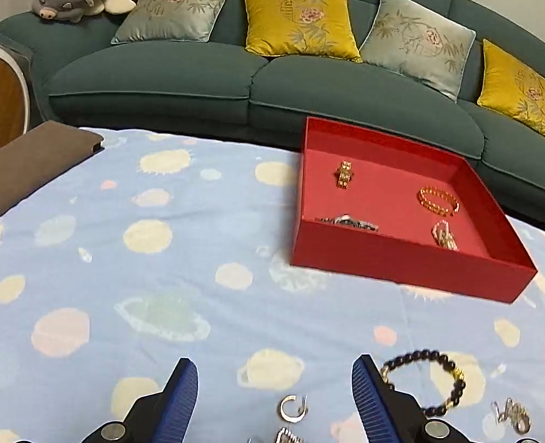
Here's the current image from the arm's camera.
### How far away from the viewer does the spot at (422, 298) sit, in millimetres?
That's 263 millimetres.

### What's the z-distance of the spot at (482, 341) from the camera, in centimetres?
The camera is 23.3 centimetres from the spot at (482, 341).

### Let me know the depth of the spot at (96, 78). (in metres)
About 0.882 metres from the camera.

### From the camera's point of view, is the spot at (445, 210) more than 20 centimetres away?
Yes.

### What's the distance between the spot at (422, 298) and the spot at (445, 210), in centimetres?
Roughly 16.1 centimetres.

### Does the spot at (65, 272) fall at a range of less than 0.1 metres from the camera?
No.

